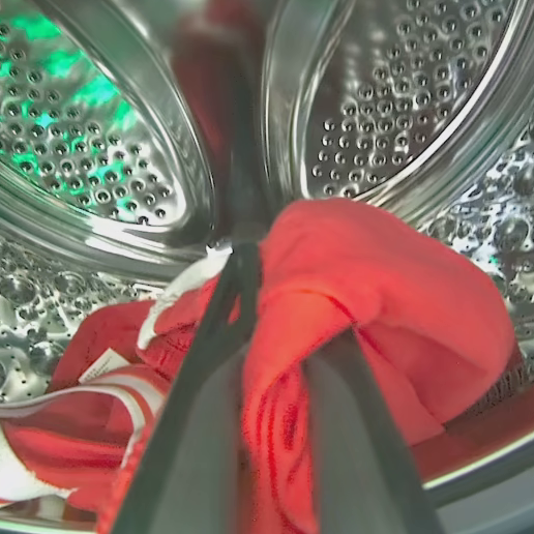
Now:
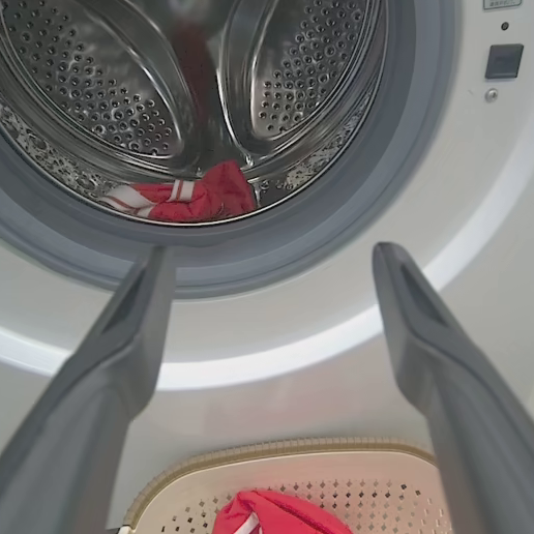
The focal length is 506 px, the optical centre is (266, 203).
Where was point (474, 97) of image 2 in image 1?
out of view
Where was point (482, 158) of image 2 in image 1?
out of view
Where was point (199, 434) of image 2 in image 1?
out of view
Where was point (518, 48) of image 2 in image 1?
out of view
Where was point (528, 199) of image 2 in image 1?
out of view
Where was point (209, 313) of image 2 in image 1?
out of view
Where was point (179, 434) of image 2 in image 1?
out of view
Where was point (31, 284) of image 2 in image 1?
out of view
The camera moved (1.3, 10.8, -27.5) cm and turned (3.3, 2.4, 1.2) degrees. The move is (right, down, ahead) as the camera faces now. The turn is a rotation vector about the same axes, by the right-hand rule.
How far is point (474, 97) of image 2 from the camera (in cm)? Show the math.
In image 1: out of view, so can't triangulate
Estimated depth ≈ 32.5 cm
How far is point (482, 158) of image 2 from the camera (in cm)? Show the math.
In image 1: out of view, so can't triangulate
Estimated depth ≈ 34.8 cm
